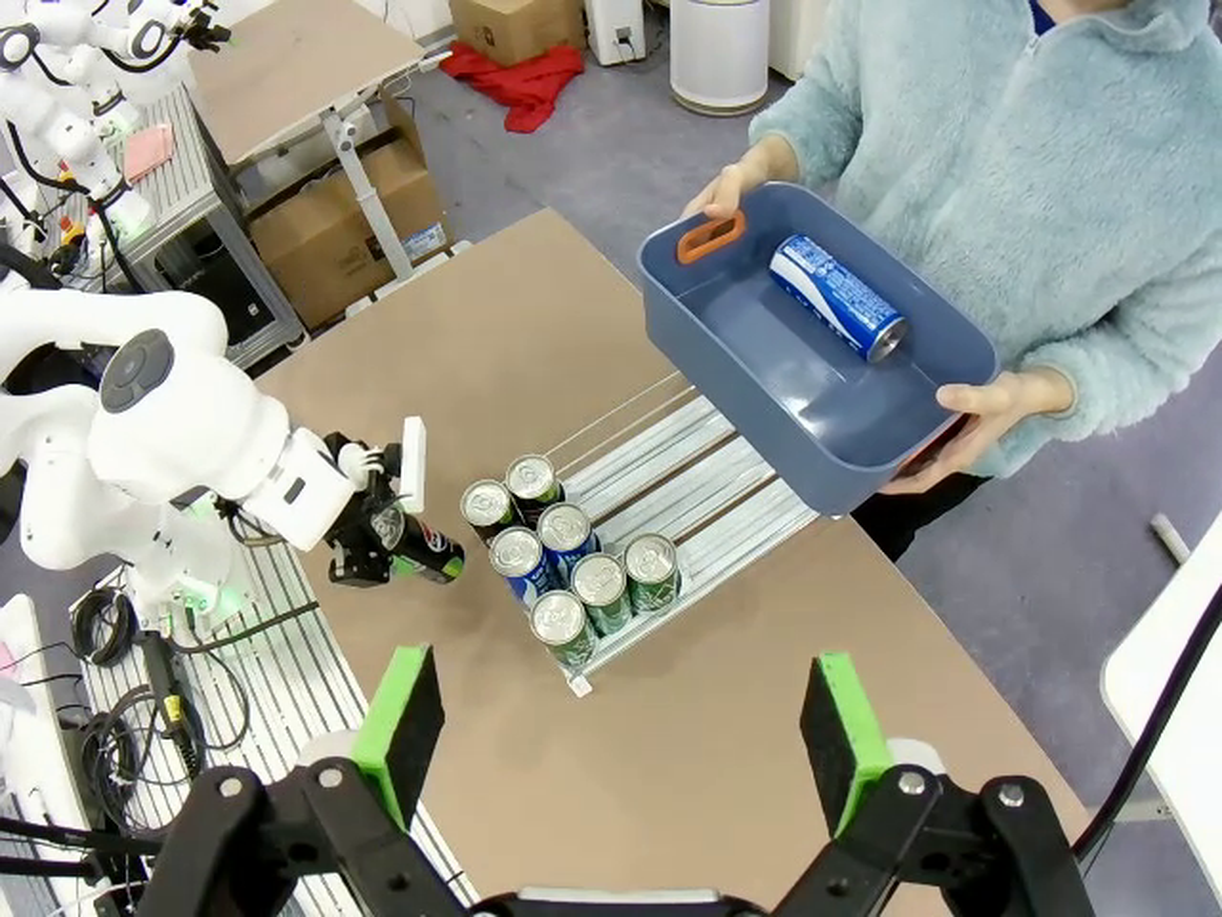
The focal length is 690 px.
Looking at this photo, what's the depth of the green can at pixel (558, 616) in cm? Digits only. 63
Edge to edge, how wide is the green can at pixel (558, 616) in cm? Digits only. 5
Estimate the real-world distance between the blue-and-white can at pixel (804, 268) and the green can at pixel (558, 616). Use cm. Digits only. 40
